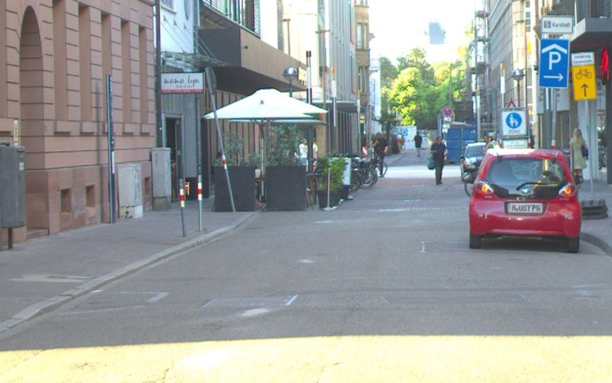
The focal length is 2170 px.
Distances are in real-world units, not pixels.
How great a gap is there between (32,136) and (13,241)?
2.37m

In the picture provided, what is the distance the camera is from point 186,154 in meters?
49.4

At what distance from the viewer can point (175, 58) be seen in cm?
5067

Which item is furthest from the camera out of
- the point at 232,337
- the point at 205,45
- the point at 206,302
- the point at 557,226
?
the point at 205,45

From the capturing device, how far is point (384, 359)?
612 inches

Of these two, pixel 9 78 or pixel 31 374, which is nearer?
pixel 31 374

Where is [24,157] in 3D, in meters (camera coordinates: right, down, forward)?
(-3.95, -0.48, 30.73)

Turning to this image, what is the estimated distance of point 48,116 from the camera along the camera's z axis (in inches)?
1424

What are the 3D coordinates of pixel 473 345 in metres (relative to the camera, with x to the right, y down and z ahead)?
(1.28, 1.17, 16.53)

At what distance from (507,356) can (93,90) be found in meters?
24.1

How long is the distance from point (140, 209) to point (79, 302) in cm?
2146

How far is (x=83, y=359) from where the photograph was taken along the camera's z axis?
54.3 feet

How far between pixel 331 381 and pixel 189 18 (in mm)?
40196

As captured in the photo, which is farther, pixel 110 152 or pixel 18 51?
pixel 110 152

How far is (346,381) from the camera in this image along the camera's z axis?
46.7ft

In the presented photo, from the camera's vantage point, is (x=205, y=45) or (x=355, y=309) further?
(x=205, y=45)

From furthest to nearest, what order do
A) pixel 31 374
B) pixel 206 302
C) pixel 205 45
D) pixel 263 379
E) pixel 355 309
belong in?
1. pixel 205 45
2. pixel 206 302
3. pixel 355 309
4. pixel 31 374
5. pixel 263 379

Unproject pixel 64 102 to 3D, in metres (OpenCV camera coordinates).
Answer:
(-4.00, -1.46, 36.19)

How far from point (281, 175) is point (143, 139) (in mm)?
4304

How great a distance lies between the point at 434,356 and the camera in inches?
620

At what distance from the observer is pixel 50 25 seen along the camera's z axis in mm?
35742

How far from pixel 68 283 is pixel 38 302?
3.00 metres

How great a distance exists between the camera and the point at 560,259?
1124 inches
